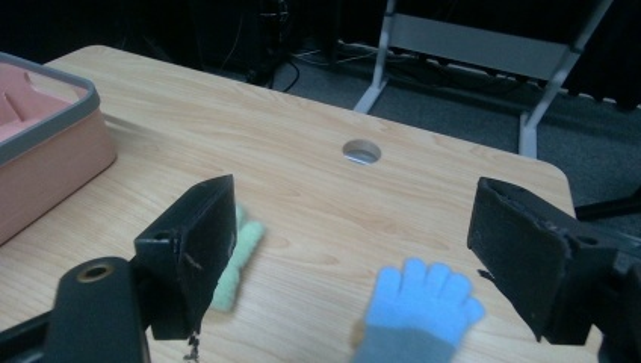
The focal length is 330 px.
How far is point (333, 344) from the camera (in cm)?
25.4
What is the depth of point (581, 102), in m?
1.80
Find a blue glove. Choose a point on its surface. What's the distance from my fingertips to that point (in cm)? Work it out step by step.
Where the fingertips would meet: pixel (345, 200), depth ≈ 11.2 cm
Blue glove: pixel (418, 312), depth ≈ 26.5 cm
Ahead = object depth - fingertip depth = 26.5 - 11.2 = 15.3 cm
Right of the fingertips ≈ 7.1 cm
Down from the fingertips ≈ 10.0 cm
Straight-line distance = sqrt(ahead^2 + right^2 + down^2) = sqrt(15.3^2 + 7.1^2 + 10.0^2) = 19.6 cm
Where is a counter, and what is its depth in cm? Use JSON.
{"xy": [303, 188], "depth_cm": 37.2}
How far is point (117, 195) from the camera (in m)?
0.35
